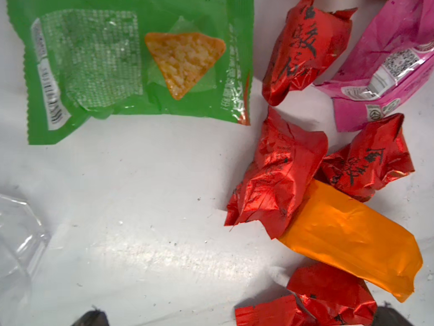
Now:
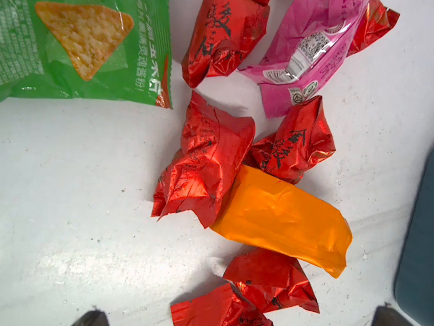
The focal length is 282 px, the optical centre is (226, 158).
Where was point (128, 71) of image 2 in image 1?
[215, 92]
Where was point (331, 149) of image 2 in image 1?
[409, 170]
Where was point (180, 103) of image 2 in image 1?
[256, 118]
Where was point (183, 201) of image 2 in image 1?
[254, 212]
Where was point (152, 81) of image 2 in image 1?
[236, 101]
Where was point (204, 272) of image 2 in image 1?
[267, 280]
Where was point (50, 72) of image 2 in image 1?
[147, 93]
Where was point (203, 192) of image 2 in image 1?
[274, 205]
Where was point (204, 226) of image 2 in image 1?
[271, 237]
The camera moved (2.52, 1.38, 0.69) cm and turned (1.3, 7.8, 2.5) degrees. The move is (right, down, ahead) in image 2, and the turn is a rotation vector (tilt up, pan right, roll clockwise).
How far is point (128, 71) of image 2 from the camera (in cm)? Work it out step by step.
Same point in image 1: (215, 92)
Lens distortion: small, but non-square pixels can throw off triangulation
Depth by eye ≈ 16.0 cm
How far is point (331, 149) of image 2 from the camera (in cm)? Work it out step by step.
Same point in image 1: (409, 170)
Lens distortion: small
Corrected for the turn = (409, 170) rotated by (-1.3, -7.8, -2.5) degrees = (359, 169)
Shift in x = 359 − 331 = 28 px
Pixels from centre = 359 − 226 = 133 px
Depth = (focal length × move right − pixels from centre × move ahead) / shift = (282 × 2.52 − 133 × 0.69) / 28 = (710.64 − 91.77) / 28 = 618.87 / 28 = 22.1 cm
